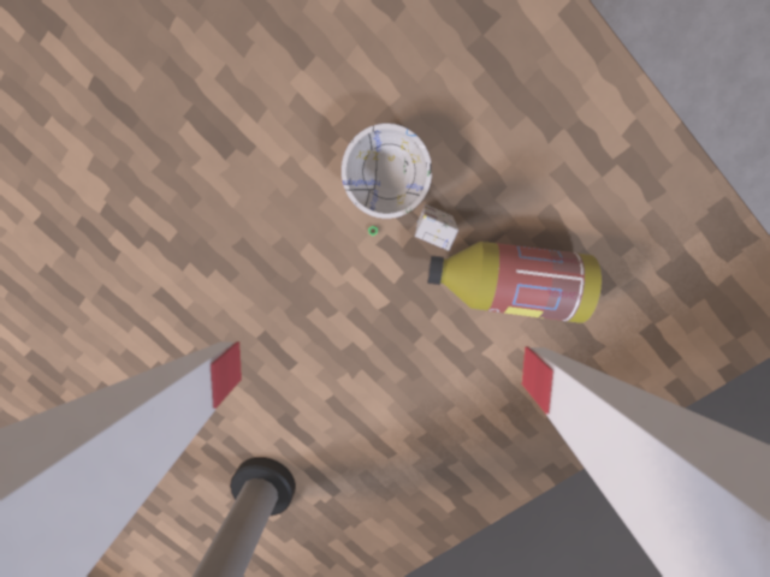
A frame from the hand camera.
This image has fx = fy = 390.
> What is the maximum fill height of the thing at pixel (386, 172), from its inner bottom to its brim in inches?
1.5
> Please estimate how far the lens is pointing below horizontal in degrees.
71
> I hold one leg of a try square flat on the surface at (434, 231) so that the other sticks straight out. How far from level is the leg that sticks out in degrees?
90
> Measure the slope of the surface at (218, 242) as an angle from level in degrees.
0
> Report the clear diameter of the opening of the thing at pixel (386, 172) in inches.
3.1
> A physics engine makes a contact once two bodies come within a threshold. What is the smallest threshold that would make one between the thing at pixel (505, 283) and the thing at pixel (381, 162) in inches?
2.0
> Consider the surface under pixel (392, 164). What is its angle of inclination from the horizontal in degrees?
0
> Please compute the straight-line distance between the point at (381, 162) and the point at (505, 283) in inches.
6.9
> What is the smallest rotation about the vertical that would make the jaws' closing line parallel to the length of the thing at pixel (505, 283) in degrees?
5
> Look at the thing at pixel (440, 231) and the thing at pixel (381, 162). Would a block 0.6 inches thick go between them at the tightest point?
Nope
